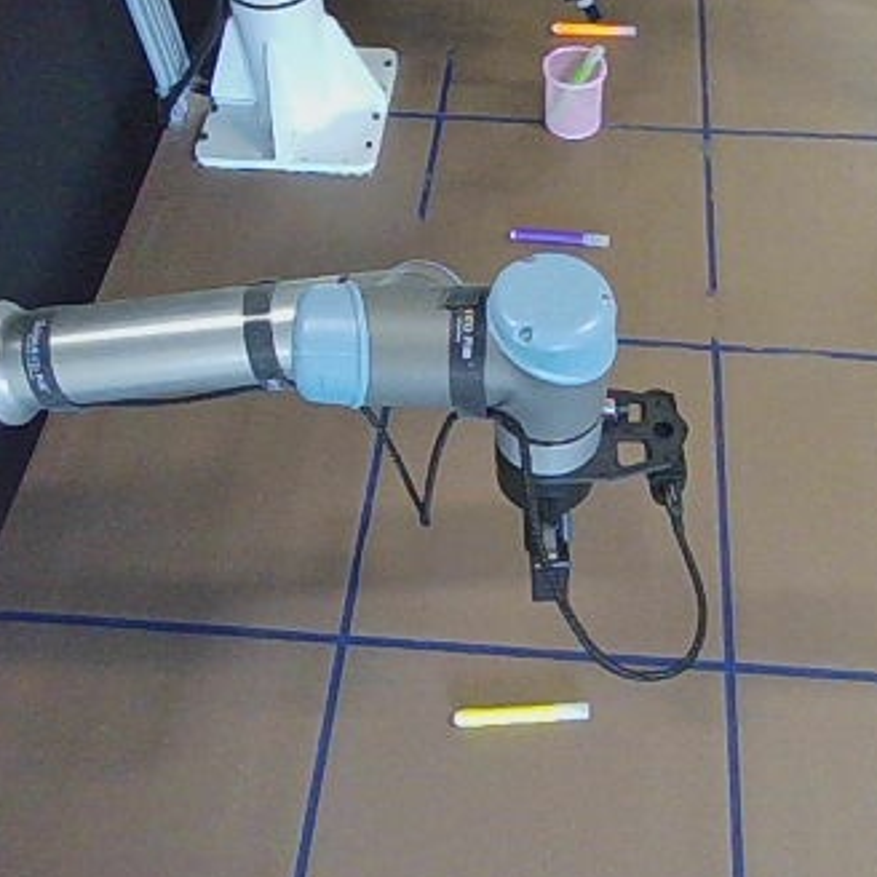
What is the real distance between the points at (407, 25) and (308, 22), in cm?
32.2
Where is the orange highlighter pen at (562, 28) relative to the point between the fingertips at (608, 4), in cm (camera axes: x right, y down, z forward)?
-5.4, -5.5, 25.9
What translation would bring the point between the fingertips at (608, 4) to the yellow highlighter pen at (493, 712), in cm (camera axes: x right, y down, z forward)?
-14.2, 83.4, -37.4
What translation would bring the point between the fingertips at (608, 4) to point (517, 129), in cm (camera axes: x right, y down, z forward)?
-12.5, 14.3, 12.0
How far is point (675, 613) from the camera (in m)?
1.034
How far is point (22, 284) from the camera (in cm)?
127.7
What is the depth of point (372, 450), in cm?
115.3
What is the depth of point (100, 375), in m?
0.719
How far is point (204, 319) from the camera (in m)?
0.713
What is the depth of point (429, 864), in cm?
90.5
